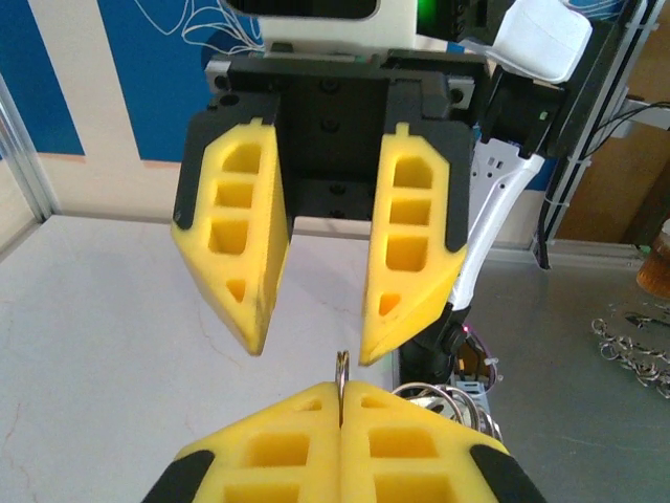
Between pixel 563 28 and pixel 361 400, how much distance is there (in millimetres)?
373

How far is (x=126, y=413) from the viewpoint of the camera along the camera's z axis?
0.53 m

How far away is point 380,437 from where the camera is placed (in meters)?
0.07

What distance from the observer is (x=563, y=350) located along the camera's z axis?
0.63m

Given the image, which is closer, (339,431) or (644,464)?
(339,431)

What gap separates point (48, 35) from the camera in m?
0.67

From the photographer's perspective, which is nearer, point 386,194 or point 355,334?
point 386,194

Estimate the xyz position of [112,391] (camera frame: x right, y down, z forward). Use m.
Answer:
(-0.300, 0.189, 0.549)

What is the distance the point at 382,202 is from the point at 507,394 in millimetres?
552

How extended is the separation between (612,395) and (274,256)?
2.099ft

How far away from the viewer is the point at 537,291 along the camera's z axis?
28.84 inches

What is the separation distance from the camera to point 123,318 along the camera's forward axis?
649mm

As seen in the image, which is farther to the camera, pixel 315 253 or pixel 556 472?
pixel 315 253

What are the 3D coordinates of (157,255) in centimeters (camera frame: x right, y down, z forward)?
(-33.4, 0.8, 77.0)

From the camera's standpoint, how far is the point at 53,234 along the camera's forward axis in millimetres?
806

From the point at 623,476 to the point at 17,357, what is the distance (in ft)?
2.68

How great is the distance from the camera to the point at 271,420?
0.241 ft

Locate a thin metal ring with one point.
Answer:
[341, 367]
